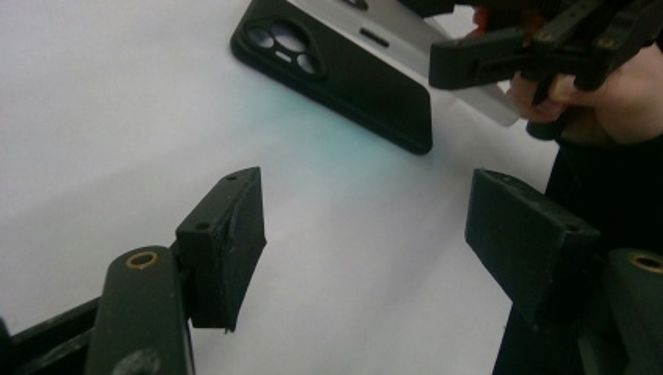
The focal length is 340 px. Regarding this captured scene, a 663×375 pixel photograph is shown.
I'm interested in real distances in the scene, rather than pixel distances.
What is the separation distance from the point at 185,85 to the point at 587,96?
0.755 feet

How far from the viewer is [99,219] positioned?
0.461ft

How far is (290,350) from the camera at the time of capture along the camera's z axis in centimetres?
15.5

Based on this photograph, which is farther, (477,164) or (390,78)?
(477,164)

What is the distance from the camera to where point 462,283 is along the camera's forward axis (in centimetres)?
22.9

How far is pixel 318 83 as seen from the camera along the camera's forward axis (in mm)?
229

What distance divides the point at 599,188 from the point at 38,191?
0.372 m

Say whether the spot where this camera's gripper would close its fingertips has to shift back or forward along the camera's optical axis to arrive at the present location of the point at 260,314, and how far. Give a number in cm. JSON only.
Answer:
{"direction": "forward", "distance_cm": 4.4}

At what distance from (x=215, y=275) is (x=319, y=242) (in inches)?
4.82

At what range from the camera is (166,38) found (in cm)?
19.7

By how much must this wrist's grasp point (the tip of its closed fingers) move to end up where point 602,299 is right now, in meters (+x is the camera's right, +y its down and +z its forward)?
(0.044, 0.020, -0.044)

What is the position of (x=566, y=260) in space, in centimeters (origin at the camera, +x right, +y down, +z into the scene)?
(5.0, 1.5, 7.1)

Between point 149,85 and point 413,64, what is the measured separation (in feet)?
0.448

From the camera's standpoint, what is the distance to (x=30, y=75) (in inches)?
5.96

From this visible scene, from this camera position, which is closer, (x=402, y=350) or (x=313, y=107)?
(x=402, y=350)

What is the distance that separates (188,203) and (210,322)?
0.103 meters

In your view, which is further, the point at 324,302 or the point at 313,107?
the point at 313,107

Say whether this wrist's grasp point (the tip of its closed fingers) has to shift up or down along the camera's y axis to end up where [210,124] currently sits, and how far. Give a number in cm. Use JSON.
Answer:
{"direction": "up", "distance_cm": 3.7}

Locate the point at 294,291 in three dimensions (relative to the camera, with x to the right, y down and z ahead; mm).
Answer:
(-18, 51, 168)

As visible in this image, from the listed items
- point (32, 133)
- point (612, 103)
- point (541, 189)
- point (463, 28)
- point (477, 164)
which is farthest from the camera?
point (463, 28)

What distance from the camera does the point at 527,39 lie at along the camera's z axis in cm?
16.2

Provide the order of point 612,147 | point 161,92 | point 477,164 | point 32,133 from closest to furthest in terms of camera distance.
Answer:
point 32,133 < point 161,92 < point 612,147 < point 477,164

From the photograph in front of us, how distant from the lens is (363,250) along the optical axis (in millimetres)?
200

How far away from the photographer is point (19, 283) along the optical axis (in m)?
0.120

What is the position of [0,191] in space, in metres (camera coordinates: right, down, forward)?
(-0.126, 0.001, 0.128)

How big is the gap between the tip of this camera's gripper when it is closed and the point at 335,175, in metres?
0.104

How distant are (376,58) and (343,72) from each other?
0.157 feet
